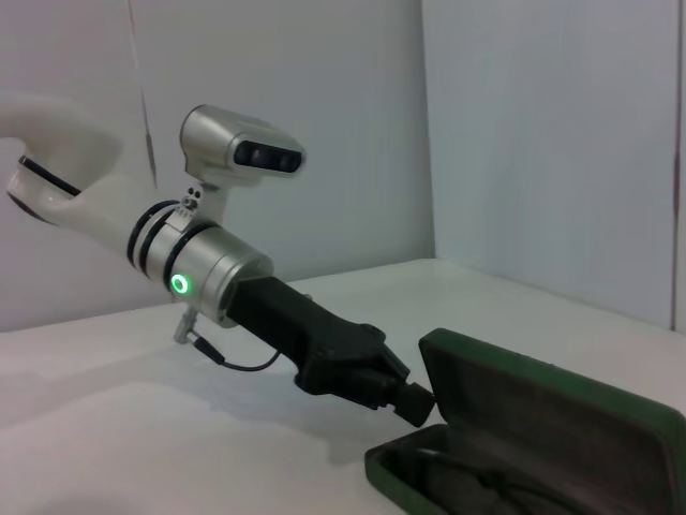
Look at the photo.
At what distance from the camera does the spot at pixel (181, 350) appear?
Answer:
About 628mm
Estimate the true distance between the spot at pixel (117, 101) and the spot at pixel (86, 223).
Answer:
About 345mm
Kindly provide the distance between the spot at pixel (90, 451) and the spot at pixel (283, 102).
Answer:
About 499mm
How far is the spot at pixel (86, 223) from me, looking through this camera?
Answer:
About 424mm
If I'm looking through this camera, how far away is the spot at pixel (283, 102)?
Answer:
About 813mm
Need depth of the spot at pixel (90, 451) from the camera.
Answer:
About 448mm
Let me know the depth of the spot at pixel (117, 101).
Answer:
About 722mm
